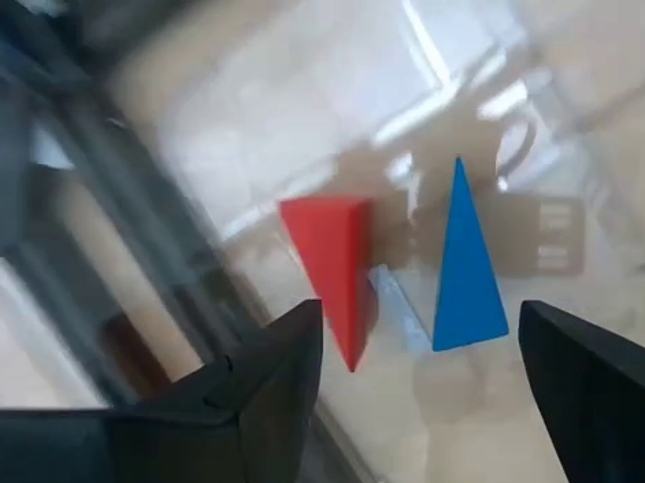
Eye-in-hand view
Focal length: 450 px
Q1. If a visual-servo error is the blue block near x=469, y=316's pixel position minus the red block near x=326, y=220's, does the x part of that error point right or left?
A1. Right.

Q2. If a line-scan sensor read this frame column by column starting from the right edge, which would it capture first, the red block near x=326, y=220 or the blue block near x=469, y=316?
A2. The blue block.

